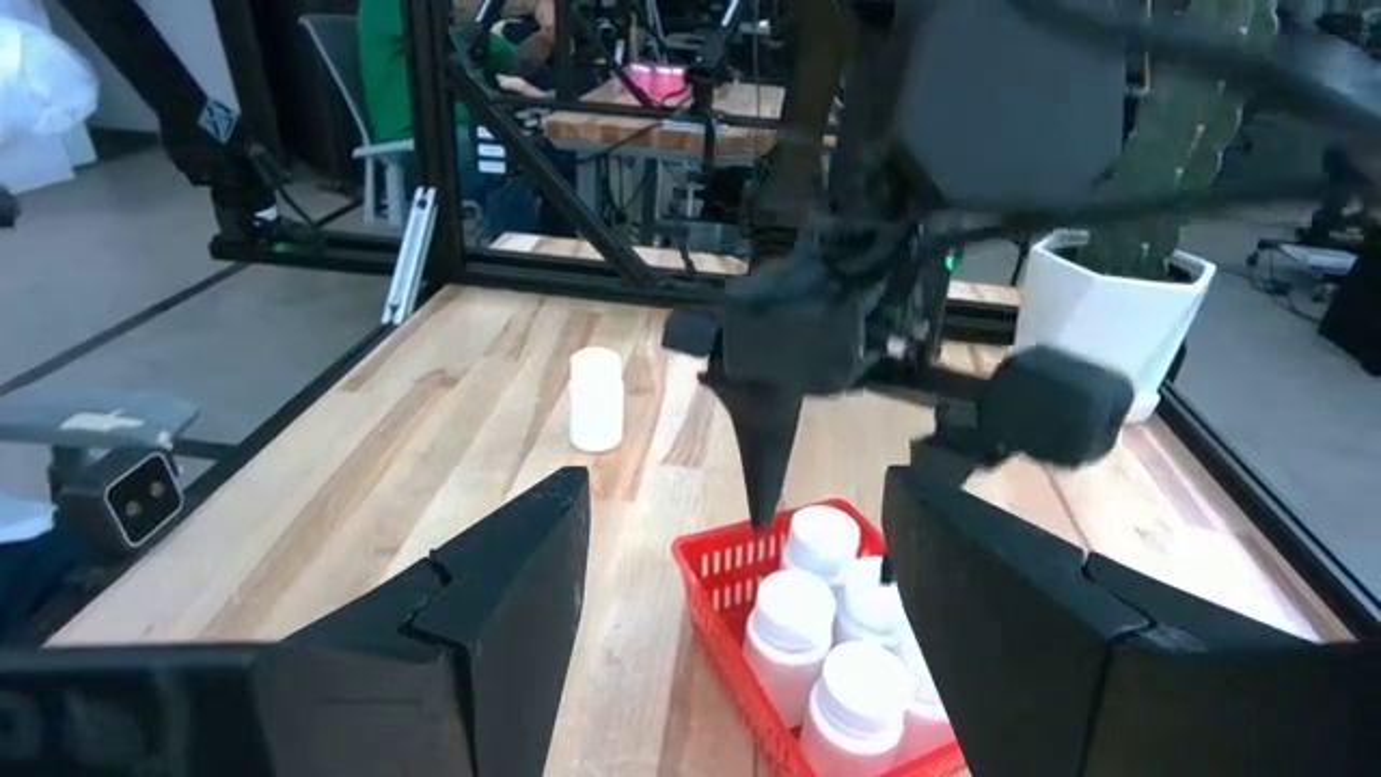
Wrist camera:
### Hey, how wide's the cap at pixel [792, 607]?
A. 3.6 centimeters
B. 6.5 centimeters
A

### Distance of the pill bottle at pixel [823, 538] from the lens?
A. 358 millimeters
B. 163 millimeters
A

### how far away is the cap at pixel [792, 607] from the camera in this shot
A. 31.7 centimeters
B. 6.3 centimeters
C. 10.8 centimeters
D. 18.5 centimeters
A

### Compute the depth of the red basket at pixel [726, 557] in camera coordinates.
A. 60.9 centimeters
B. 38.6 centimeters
B

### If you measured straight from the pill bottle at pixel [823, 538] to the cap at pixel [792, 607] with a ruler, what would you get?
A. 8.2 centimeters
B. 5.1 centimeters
B

